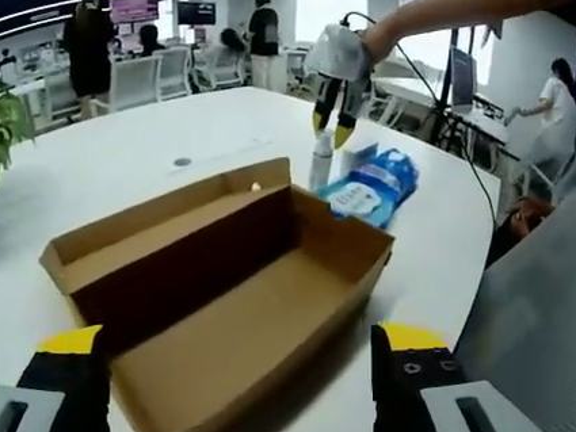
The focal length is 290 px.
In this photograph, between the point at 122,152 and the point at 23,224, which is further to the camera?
the point at 122,152

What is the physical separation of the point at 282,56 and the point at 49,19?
515.9 cm

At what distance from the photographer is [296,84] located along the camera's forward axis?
4576 millimetres

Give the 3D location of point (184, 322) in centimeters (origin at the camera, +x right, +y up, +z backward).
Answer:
(-10.7, -11.7, -27.8)

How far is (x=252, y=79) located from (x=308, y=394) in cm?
398.3

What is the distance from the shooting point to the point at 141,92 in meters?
1.873

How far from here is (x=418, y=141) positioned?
86.4 cm

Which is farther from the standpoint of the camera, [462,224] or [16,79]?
[16,79]

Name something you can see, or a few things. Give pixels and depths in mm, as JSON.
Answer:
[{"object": "bottle", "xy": [320, 168], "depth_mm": 483}, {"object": "shoe box", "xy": [218, 301], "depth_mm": 309}, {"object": "wipes pack", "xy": [374, 182], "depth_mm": 515}]

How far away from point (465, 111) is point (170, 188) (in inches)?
42.97

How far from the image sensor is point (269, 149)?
26.50 inches

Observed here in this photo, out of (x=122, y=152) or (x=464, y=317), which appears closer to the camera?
(x=464, y=317)

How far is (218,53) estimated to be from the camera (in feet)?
9.752

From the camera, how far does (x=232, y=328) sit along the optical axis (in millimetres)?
283

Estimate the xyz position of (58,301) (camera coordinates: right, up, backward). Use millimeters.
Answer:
(-278, -113, -260)

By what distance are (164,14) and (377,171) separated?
6.722 meters

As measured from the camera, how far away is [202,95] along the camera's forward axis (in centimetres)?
111.2

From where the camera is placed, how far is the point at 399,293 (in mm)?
351
